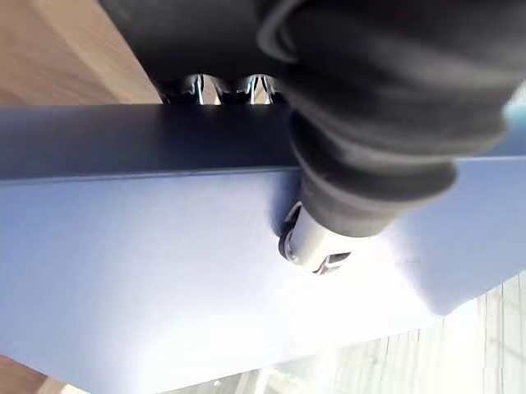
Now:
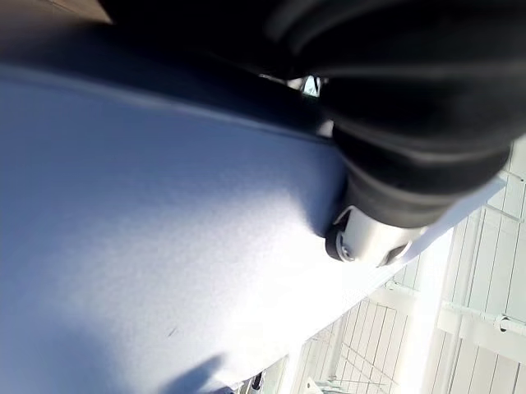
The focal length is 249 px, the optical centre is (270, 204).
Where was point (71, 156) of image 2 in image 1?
out of view
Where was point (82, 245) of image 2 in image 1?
out of view
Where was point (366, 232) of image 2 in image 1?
moved
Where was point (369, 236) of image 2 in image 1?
moved
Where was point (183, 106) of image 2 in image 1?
moved
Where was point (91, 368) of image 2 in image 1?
out of view
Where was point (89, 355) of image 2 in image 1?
out of view
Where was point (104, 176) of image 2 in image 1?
out of view
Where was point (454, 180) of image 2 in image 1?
on the gripper
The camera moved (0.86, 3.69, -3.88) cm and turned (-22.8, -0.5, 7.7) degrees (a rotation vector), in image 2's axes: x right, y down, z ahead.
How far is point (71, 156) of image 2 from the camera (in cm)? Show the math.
Same point in image 1: out of view, so can't triangulate
Estimated depth ~ 5.6 cm
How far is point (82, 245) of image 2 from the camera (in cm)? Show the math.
Same point in image 1: out of view, so can't triangulate
Estimated depth ~ 7.0 cm
